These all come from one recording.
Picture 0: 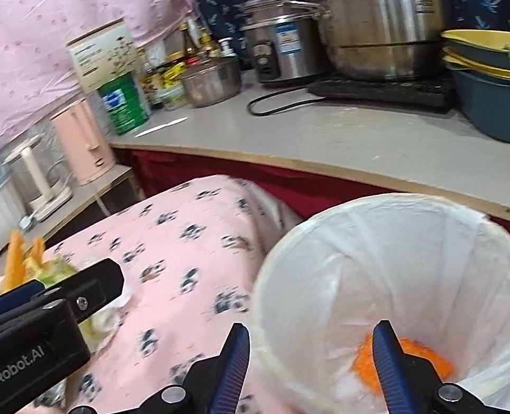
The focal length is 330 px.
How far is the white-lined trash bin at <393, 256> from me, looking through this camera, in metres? about 0.36 meters
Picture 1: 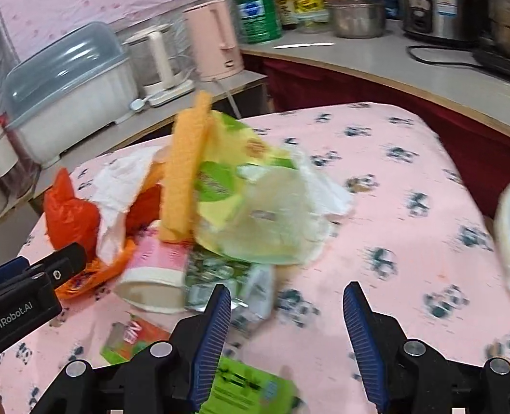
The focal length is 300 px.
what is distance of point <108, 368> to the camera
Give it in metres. about 0.07 meters
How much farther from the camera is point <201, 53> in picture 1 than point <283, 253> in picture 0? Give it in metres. 0.48 meters
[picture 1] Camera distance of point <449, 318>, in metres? about 0.18 meters
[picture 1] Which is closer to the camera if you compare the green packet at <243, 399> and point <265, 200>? the green packet at <243, 399>
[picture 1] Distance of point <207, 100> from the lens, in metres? about 0.25 meters
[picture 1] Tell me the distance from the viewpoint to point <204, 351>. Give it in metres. about 0.08 meters
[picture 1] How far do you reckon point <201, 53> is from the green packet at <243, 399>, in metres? about 0.88 meters
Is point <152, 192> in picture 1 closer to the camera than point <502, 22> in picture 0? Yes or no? yes
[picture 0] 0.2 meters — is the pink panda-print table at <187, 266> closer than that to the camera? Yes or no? no
